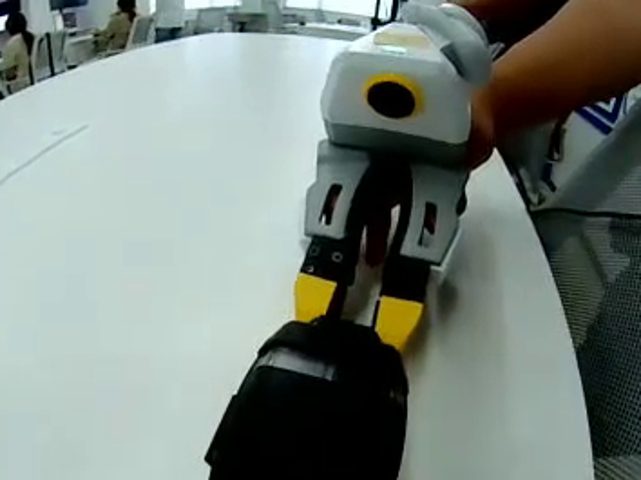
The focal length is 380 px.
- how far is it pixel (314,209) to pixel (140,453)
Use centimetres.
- 15.3 cm
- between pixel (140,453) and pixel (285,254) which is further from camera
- pixel (285,254)
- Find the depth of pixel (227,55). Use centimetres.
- 99.3 cm
